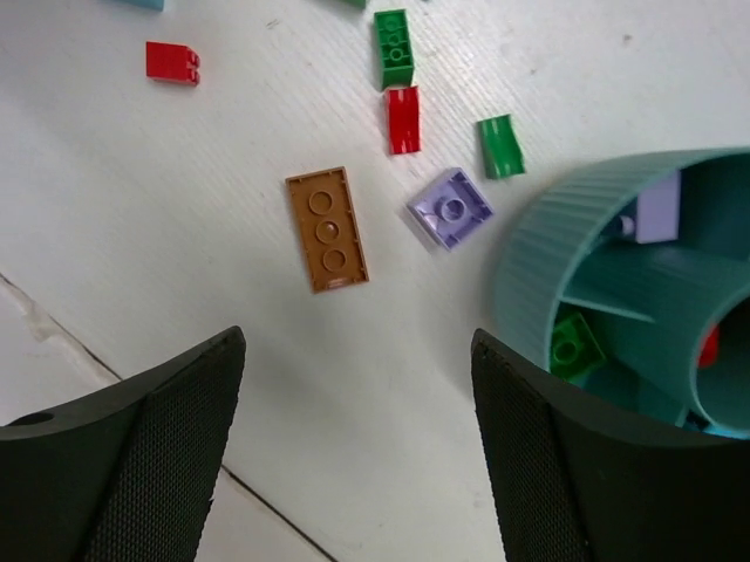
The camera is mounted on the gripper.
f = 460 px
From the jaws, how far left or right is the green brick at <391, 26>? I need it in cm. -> right 1.3
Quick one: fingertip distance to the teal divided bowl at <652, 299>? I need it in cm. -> 12.4
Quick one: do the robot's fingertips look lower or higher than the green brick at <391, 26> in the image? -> lower
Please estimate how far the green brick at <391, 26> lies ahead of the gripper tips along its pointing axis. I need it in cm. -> 16.2
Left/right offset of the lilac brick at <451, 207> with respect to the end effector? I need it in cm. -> right 4.6
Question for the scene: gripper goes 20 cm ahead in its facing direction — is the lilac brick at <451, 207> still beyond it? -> no
